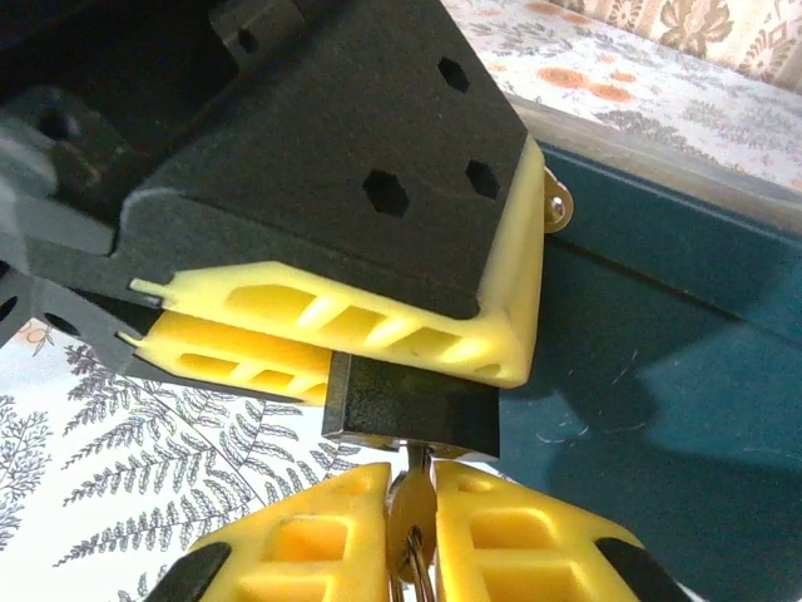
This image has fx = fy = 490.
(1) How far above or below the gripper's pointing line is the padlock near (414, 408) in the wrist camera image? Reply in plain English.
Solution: Move 2.5 centimetres up.
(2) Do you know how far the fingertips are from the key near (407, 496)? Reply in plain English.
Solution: roughly 1.7 centimetres
